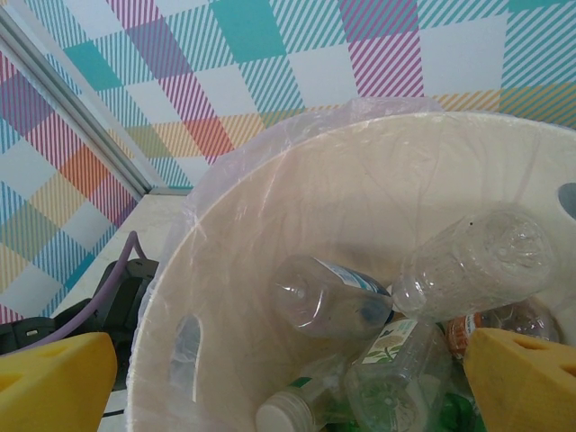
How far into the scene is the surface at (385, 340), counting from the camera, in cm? 29.4 cm.
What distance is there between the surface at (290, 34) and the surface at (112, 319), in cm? 40.3 cm.
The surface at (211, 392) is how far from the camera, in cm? 22.3 cm.
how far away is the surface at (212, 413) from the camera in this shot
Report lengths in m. 0.211 m.
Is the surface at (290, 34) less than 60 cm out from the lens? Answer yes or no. Yes.
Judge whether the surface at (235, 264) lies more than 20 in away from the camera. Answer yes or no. No.
